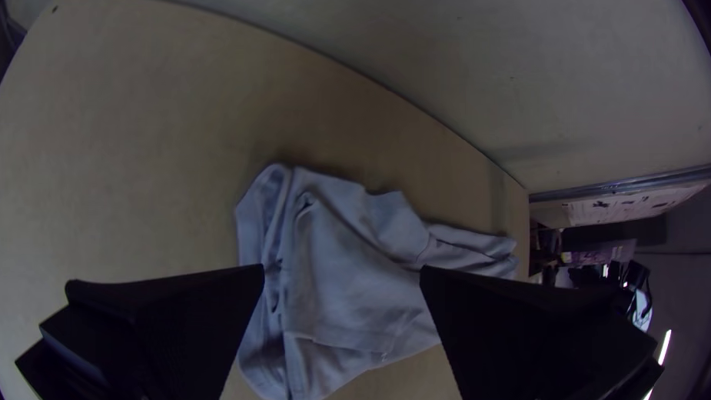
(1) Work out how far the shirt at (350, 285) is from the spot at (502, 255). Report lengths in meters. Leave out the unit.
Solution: 0.463
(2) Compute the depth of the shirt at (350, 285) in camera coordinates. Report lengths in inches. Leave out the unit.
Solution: 10.1
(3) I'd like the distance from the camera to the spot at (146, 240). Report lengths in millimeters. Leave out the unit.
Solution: 154
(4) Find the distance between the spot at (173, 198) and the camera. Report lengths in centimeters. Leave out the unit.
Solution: 17.2
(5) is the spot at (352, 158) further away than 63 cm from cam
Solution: No
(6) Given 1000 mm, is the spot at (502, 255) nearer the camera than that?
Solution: Yes
